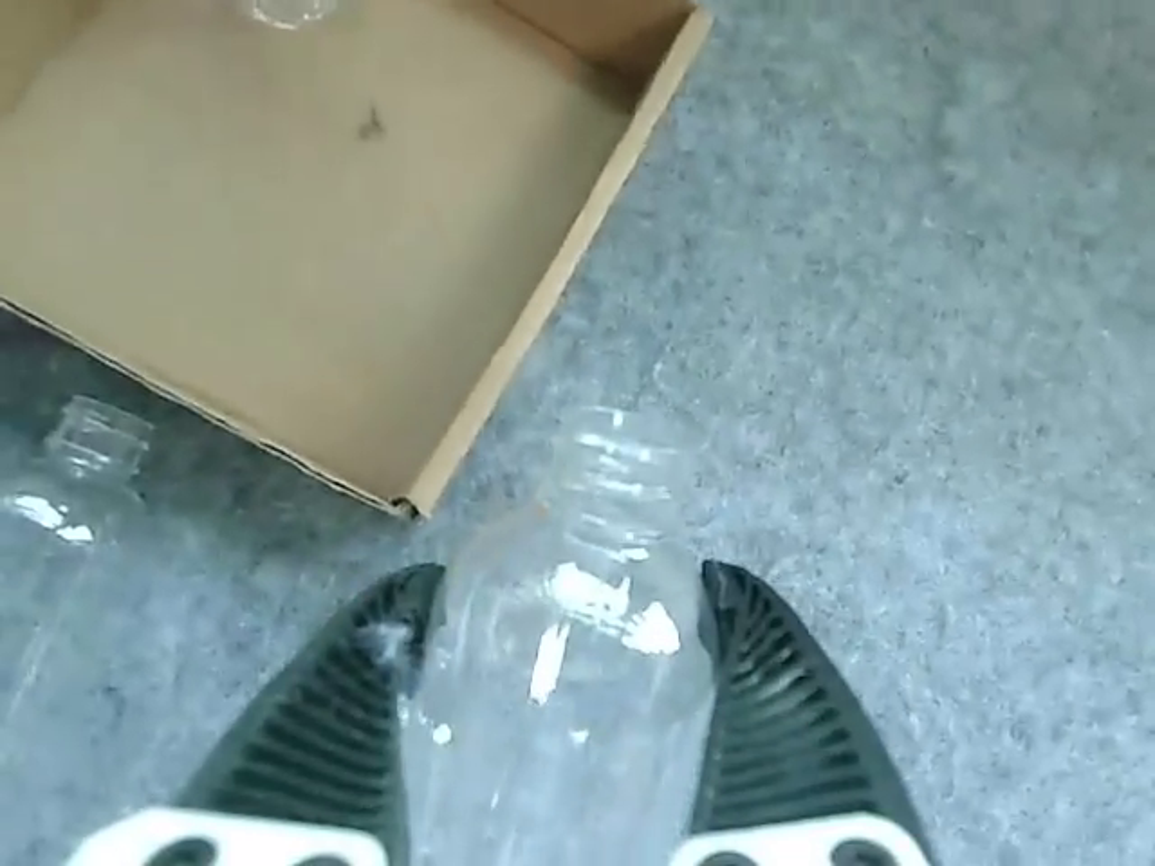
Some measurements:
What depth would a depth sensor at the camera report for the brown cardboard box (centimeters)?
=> 22.4 cm
